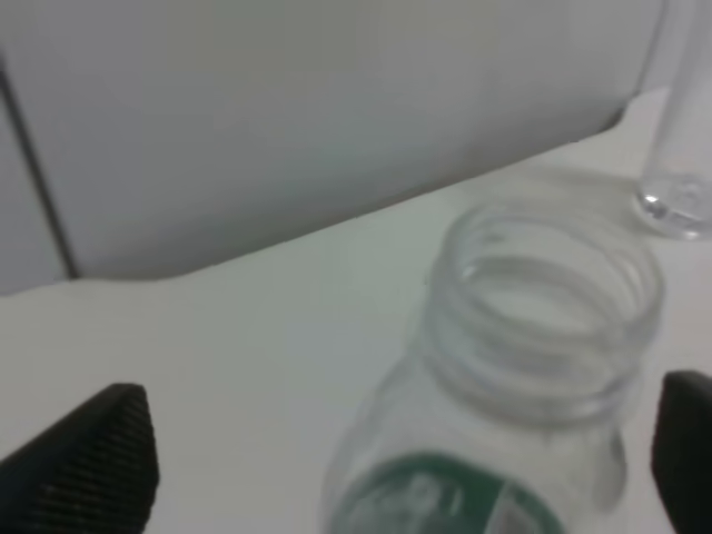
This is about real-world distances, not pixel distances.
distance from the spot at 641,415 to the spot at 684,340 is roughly 6.3 cm
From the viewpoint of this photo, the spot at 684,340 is 33.3 cm away.
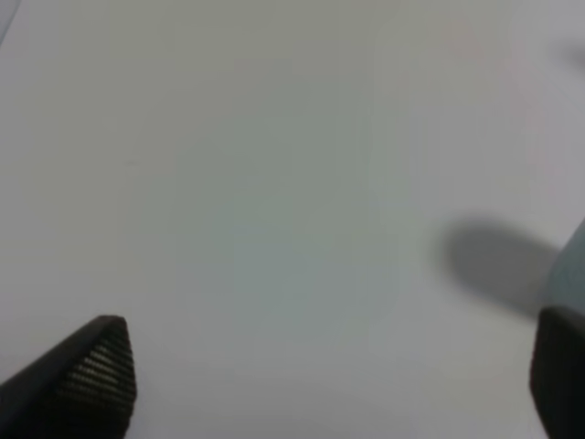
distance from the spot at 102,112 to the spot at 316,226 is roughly 23.0 cm
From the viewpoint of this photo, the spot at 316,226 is 42.5 cm away.
